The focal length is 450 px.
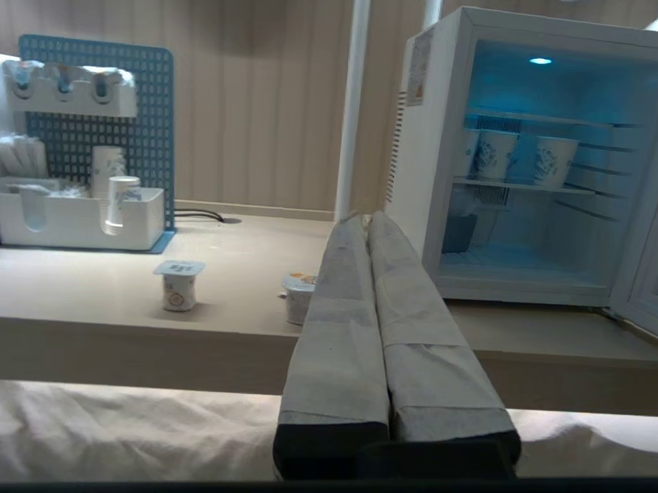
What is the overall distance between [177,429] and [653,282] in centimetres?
87.1

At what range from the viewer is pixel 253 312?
67.7 cm

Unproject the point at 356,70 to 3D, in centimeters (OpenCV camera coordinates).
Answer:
(6.1, -38.2, 98.1)

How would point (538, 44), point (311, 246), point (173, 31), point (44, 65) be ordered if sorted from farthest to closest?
1. point (173, 31)
2. point (311, 246)
3. point (44, 65)
4. point (538, 44)

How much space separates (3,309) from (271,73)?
0.832m

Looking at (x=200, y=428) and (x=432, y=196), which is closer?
(x=432, y=196)

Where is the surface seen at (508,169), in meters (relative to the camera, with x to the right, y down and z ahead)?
(0.352, -0.151, 0.880)

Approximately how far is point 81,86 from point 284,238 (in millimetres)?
512

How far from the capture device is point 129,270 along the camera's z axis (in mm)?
799

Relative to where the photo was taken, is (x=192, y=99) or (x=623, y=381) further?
(x=192, y=99)

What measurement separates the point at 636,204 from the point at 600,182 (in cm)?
8.9

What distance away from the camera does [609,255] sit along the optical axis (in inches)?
30.86

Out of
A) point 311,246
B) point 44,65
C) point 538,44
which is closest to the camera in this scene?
point 538,44

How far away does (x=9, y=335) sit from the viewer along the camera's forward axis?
0.606 meters

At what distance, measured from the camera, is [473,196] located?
886 millimetres

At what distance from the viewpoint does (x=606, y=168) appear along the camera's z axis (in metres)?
0.800

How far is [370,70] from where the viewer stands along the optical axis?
3.874 ft

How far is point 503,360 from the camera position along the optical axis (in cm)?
64.5

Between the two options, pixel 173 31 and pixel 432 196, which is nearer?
pixel 432 196

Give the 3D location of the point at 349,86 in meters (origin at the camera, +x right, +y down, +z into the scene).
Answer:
(0.045, -0.353, 0.995)

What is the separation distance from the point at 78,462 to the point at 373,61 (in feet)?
3.642

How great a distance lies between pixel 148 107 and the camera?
945 millimetres

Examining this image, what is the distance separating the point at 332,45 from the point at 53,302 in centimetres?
88.6
